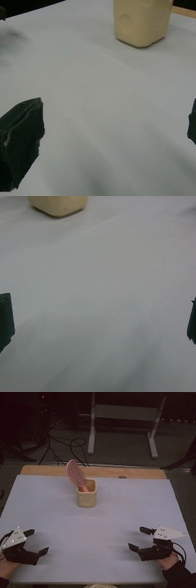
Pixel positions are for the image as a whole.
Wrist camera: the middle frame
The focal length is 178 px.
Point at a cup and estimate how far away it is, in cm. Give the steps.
Pixel: (58, 205)
Edges: (33, 207), (85, 207)
Span in the image = 85 - 33 = 52 px
True span ≈ 8.4 cm
Depth = focal length · true span / span in the image = 178 · 8.4 / 52 = 28.8 cm
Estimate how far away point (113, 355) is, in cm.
13.9
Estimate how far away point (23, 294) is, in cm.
17.2
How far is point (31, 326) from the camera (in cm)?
15.0
